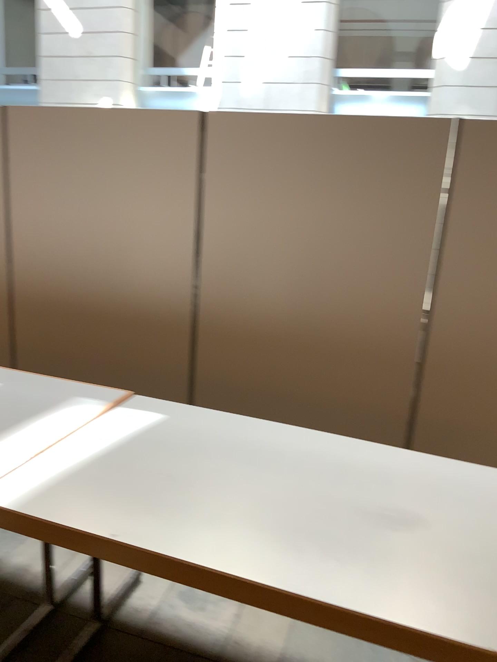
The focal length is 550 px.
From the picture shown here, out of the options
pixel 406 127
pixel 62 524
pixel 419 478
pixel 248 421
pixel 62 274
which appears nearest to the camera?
pixel 62 524

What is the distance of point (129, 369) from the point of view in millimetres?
3281

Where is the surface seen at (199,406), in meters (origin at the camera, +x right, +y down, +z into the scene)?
(-0.28, 0.47, 3.15)

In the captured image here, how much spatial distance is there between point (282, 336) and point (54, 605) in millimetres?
1608

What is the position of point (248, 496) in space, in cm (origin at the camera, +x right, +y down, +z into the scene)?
(0, 48, 154)

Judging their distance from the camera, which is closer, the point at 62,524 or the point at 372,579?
the point at 372,579

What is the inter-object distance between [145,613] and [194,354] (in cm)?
140

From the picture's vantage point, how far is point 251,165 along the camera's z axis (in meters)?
2.81

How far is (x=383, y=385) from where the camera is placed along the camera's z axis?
2840 millimetres

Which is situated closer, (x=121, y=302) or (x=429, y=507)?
(x=429, y=507)

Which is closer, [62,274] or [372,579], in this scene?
[372,579]

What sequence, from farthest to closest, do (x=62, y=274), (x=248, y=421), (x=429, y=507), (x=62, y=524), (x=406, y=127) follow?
(x=62, y=274)
(x=406, y=127)
(x=248, y=421)
(x=429, y=507)
(x=62, y=524)

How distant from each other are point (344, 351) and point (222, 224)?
3.03 ft

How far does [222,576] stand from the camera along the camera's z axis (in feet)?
4.04

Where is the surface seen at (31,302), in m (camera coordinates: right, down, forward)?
(-1.33, -0.13, 3.39)

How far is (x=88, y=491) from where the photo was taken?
1.51 metres

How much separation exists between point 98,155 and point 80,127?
0.62 ft

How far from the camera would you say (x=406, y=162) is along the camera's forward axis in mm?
2578

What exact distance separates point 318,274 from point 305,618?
72.6 inches

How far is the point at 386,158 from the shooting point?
8.54ft

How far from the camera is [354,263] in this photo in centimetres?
275

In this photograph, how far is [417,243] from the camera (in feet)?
8.66

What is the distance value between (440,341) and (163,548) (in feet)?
6.15
